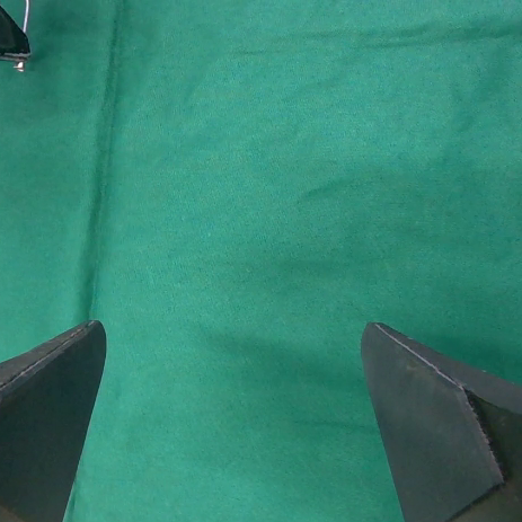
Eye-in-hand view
> How far left or right of the fingertips is the cloth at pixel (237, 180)?
The left/right gap between the gripper fingers and the cloth measures 0.5 cm to the right.
> would 6 cm of forward travel leave the gripper short of the cloth
(Y/N)
Y.
